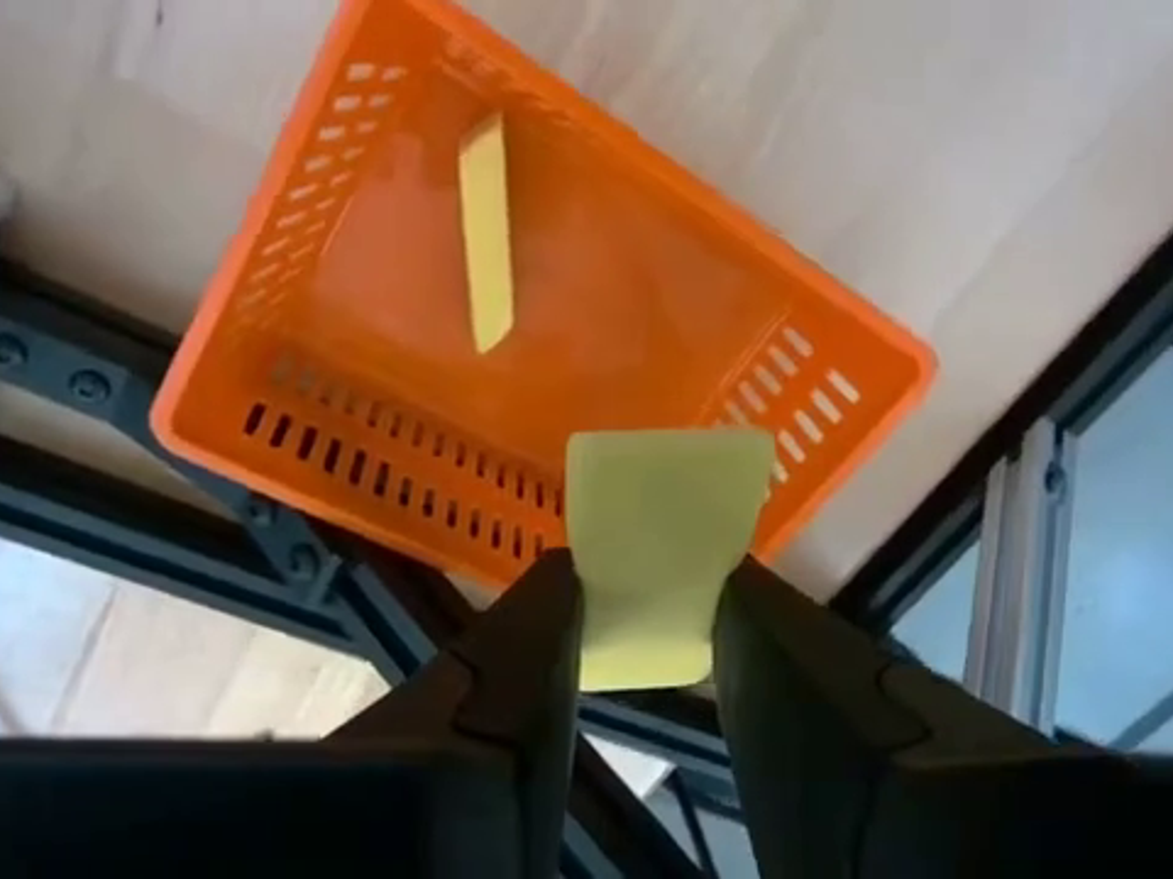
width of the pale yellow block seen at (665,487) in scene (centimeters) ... 2.0
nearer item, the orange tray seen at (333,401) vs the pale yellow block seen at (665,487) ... pale yellow block
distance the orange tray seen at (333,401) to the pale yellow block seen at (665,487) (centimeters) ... 16.0
